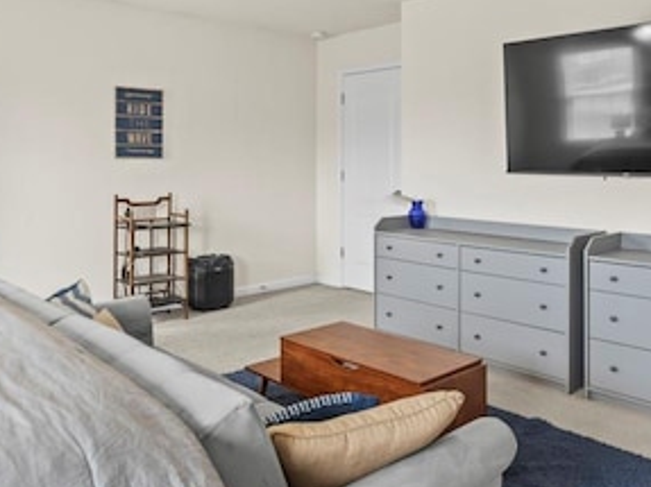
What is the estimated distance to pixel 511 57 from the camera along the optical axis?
406 centimetres

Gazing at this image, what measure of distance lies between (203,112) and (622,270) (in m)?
3.62

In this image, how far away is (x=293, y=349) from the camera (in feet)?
10.4

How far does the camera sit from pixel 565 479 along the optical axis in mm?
2721

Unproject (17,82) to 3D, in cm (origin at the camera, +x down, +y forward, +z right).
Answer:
(-117, 442, -222)

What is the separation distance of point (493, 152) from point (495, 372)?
1.48 m

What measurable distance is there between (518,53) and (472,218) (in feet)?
3.96

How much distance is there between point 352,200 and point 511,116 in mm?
2270

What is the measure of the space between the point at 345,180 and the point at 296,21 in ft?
5.26

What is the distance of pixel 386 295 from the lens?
459cm

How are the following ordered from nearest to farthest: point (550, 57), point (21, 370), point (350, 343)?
point (21, 370)
point (350, 343)
point (550, 57)

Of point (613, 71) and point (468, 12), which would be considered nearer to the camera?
point (613, 71)

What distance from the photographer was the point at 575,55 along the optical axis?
12.3ft

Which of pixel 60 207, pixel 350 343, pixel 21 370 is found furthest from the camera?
pixel 60 207

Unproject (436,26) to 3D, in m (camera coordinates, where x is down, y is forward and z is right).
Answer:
(-1.65, 4.65, 0.84)

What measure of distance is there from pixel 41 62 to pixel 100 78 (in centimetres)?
46

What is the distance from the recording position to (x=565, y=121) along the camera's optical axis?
153 inches

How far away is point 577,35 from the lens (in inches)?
146

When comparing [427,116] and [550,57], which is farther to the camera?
[427,116]

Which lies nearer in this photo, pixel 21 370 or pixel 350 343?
pixel 21 370

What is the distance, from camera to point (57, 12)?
179 inches

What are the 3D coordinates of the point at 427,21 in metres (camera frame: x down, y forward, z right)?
(-1.71, 4.70, 0.78)

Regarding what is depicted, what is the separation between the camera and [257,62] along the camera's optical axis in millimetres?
5839
